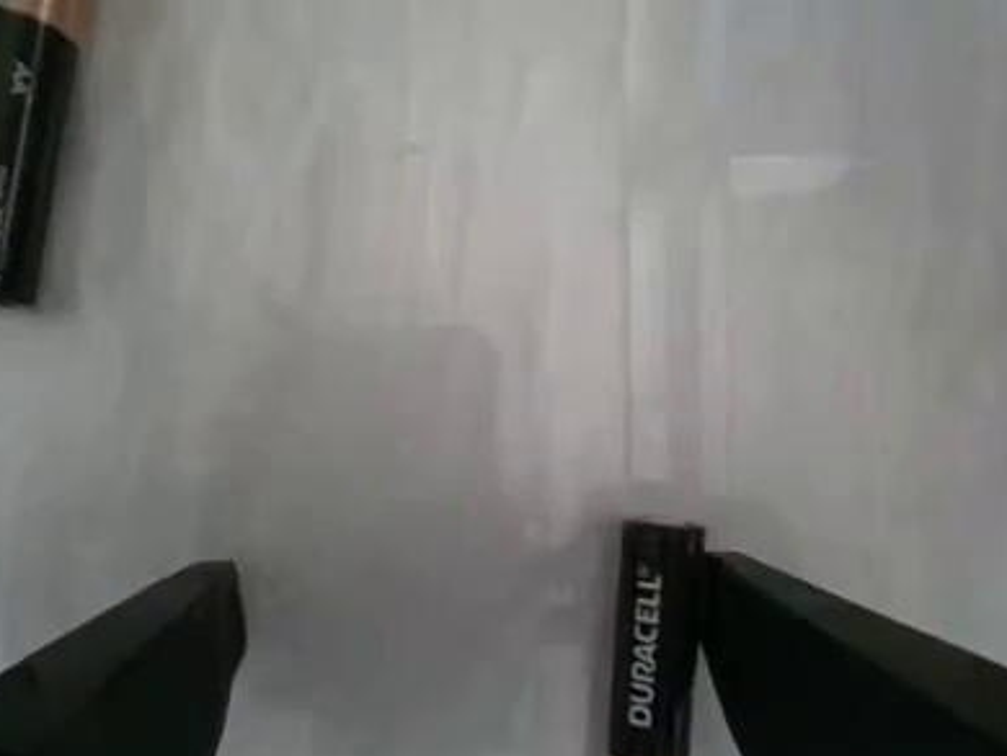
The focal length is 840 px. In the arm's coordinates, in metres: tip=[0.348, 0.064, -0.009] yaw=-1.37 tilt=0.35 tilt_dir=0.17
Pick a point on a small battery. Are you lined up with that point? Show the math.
Small battery: pixel (14, 47)
Going straight down, the gripper lands at: (473, 602)
Gap right in the image ≈ -0.054 m
Gap up in the image ≈ 0.064 m
Image right, in the arm's axes = (cos(yaw), sin(yaw)) = (cos(-1.37), sin(-1.37)) = (0.199, -0.980)
Image up, in the arm's axes = (-sin(yaw), cos(yaw)) = (0.980, 0.199)
Move = gap right * image right + gap up * image up = -0.054 * (0.199, -0.980) + 0.064 * (0.980, 0.199) = (0.052, 0.066) m
Target = tip + move = (0.348, 0.064) + (0.052, 0.066) = (0.400, 0.130) m
Length of the move = sqrt(0.052^2 + 0.066^2) = 0.084 m
Lined up (within 0.02 m)? 0.084 >= 0.02, so no
